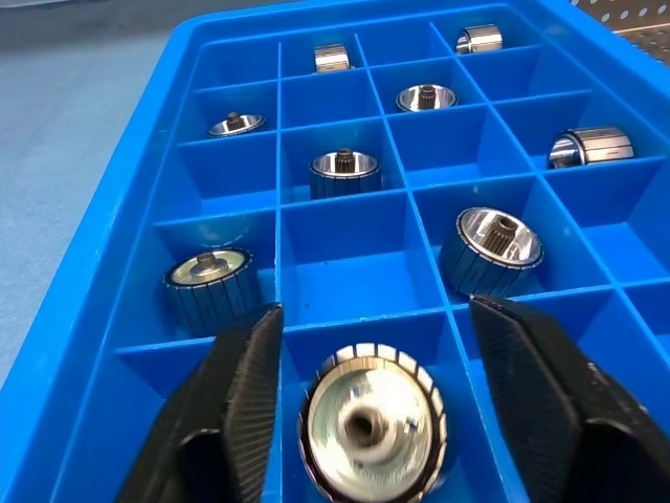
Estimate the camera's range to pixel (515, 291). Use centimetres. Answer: 16.0 cm
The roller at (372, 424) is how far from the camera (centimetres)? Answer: 11.2 cm
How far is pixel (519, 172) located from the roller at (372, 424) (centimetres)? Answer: 12.6 cm
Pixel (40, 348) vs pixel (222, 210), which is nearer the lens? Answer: pixel (40, 348)
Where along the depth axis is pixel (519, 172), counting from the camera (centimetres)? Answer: 17.7 cm
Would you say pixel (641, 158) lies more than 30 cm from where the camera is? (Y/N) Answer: N
